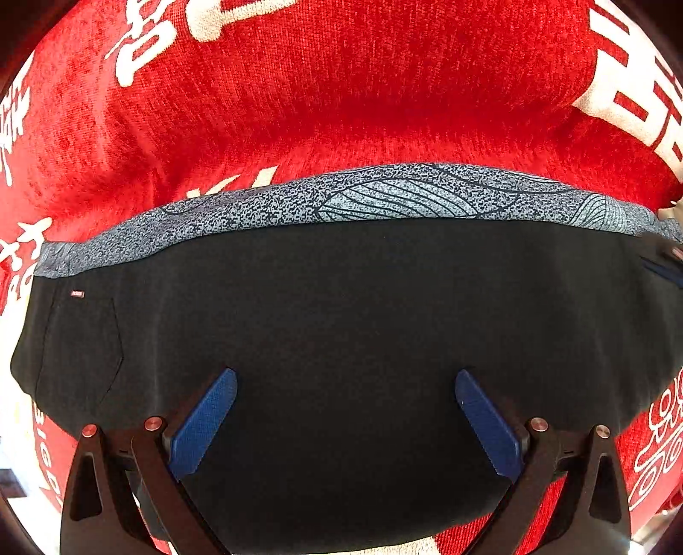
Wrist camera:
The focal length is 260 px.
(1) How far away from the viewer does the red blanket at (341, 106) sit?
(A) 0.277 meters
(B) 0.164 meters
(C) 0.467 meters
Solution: B
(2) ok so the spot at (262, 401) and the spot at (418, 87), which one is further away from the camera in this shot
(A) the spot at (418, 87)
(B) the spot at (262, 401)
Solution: A
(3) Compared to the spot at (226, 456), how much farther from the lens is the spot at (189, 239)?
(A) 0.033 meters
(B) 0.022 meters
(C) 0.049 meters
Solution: C
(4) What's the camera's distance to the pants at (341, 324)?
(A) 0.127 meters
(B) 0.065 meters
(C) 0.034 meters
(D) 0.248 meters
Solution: A
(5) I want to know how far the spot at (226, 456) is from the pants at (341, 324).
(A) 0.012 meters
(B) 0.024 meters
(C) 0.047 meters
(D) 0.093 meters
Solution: D
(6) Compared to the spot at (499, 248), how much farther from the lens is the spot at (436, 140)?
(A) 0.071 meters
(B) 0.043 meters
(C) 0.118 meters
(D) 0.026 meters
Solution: B
